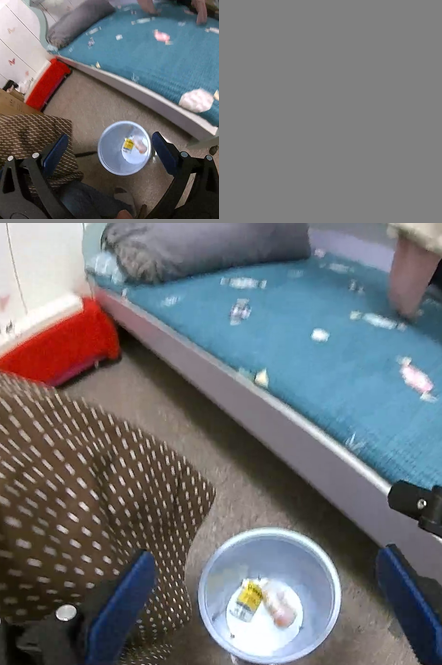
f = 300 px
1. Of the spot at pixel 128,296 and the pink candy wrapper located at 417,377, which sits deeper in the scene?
That would be the spot at pixel 128,296.
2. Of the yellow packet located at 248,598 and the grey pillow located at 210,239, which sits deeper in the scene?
That would be the grey pillow.
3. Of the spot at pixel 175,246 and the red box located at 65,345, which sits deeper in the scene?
That would be the red box located at 65,345.
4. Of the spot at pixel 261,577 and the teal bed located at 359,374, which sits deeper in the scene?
That would be the spot at pixel 261,577.
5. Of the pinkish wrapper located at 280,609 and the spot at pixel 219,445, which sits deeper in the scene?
That would be the spot at pixel 219,445.
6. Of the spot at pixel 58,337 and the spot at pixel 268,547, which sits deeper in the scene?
That would be the spot at pixel 58,337.
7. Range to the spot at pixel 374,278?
I'd say 1080 millimetres.
